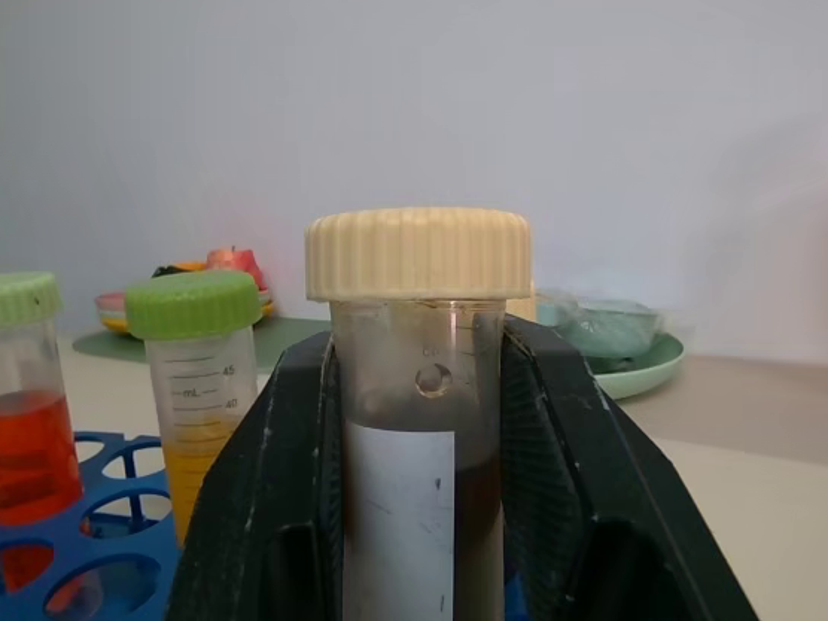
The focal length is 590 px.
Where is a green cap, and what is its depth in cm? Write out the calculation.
Pixel: (192, 304)
Edge pixels: (127, 313), (257, 296)
Apparent size = √((257 - 127)² + (313 - 296)²) = 131 px
Actual size ≈ 3.3 cm
Depth = focal length × actual size / apparent size = 590 × 3.3 / 131 = 14.9 cm
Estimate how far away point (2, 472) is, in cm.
17.8
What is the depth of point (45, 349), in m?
0.18
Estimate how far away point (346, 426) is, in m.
0.08
